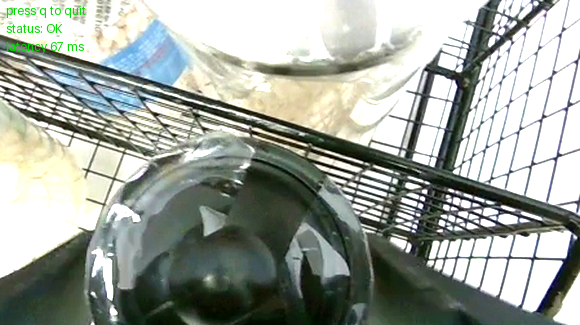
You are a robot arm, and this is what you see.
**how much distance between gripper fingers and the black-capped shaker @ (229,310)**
1.8 in

